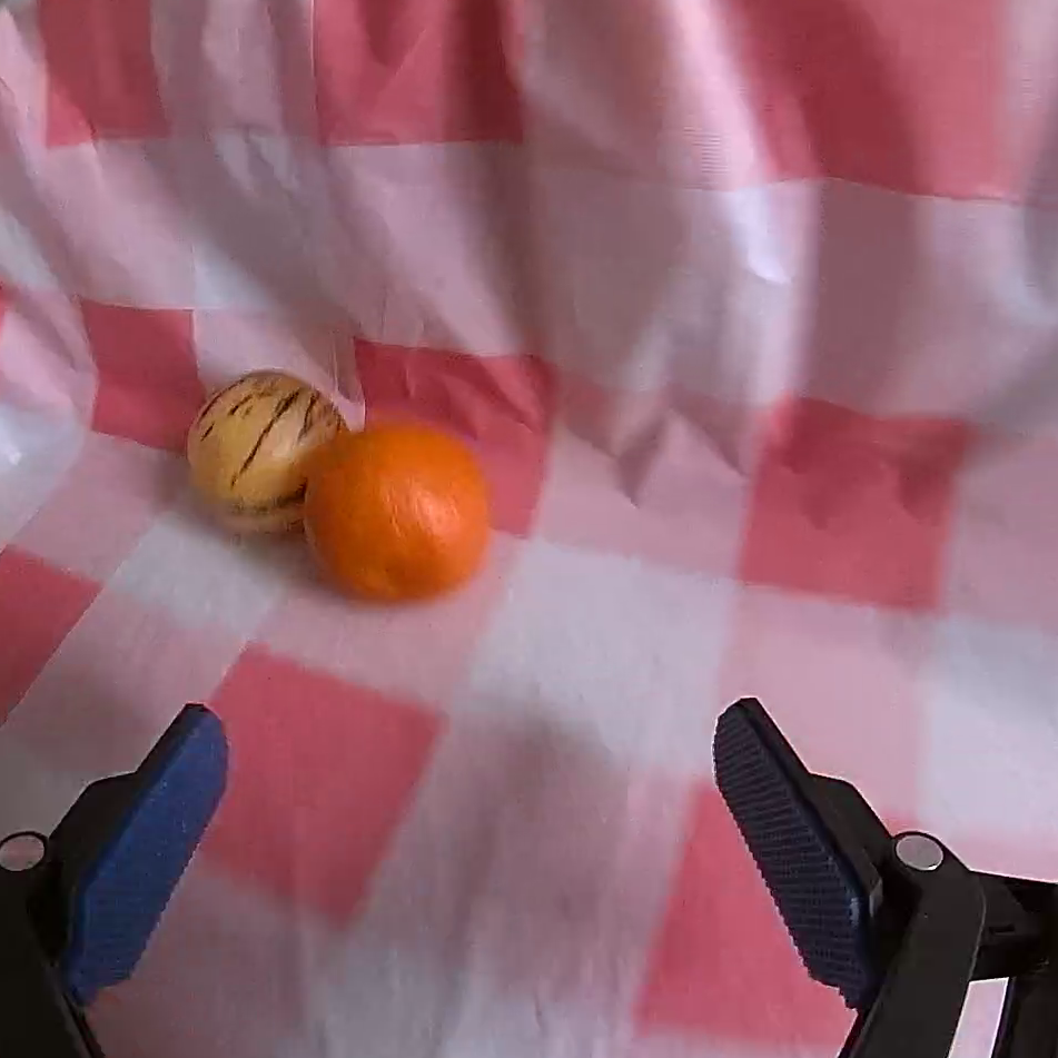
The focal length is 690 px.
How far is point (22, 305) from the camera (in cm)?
21.8
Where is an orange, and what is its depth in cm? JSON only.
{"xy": [399, 497], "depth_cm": 14.9}
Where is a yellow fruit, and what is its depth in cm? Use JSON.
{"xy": [257, 437], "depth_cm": 16.9}
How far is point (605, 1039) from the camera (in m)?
0.10
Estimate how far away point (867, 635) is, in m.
0.15
